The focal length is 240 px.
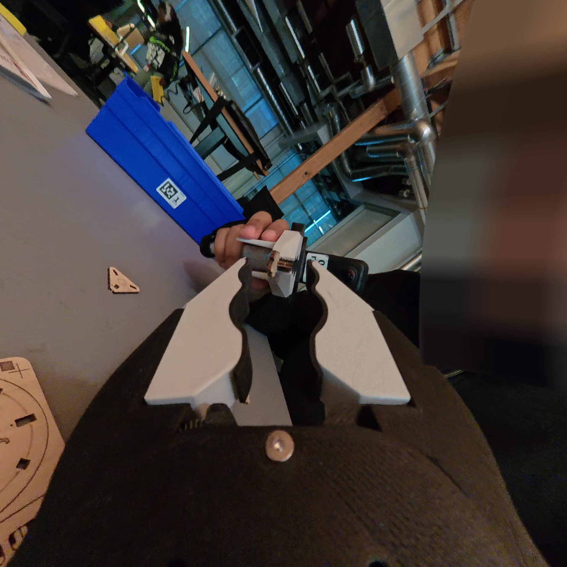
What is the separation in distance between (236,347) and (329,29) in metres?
4.774

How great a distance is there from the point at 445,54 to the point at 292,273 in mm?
3828

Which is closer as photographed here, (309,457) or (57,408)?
(309,457)

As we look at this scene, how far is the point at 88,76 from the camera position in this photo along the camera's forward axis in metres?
3.240

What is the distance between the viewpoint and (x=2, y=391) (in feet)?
0.315

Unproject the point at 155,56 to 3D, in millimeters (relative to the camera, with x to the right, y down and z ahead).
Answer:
(-1824, -3240, 3397)

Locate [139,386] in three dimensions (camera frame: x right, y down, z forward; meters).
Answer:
(-0.040, 0.028, 0.065)

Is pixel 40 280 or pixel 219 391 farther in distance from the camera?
pixel 40 280

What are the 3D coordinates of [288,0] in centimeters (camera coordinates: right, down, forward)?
(6.6, -407.2, 341.9)

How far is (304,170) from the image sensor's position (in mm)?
2818

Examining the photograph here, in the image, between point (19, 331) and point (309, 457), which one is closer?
point (309, 457)

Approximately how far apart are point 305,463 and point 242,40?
700.5cm

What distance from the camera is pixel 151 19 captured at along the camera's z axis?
2680 millimetres

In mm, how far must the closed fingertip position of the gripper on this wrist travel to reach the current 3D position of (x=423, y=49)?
3741

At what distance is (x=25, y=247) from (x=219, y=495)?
7.65 inches

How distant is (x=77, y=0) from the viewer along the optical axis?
147.8 cm

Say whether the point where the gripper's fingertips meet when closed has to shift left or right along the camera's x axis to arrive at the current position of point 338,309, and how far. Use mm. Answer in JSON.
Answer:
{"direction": "right", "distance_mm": 22}

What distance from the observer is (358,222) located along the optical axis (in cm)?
400.7

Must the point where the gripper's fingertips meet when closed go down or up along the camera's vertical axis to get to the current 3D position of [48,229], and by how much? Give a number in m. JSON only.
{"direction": "up", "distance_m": 0.026}

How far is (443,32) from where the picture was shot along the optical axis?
2.439m

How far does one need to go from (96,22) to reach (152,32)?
0.664 metres

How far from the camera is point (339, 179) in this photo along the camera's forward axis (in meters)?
4.414

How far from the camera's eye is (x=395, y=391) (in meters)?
0.065

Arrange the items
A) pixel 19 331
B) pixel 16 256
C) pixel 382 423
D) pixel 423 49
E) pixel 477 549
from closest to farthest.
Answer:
1. pixel 477 549
2. pixel 382 423
3. pixel 19 331
4. pixel 16 256
5. pixel 423 49

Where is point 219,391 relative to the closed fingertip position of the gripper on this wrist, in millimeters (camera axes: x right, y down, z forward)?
(-18, 45, -86)

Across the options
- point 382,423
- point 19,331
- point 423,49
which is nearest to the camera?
point 382,423

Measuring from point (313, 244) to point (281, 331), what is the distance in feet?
13.427
